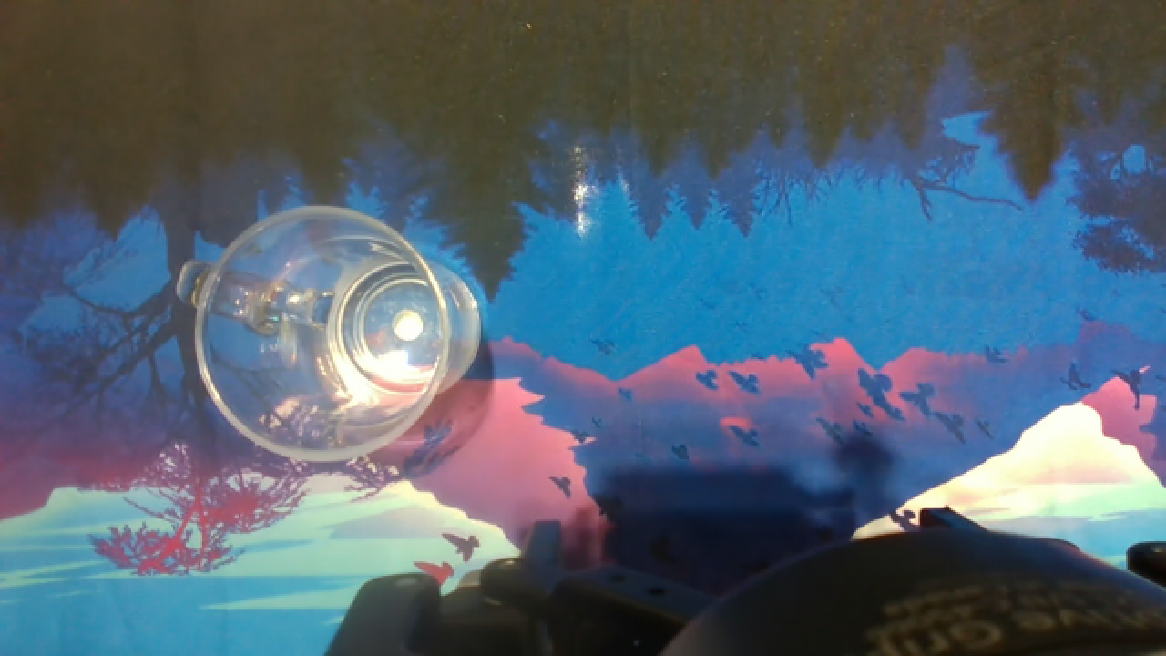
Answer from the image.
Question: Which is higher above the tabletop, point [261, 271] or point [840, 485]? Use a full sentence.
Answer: Of point [261, 271] and point [840, 485], point [261, 271] is higher.

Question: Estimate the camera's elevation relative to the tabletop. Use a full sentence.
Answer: The lens's height over the tabletop is 42.4 centimetres.

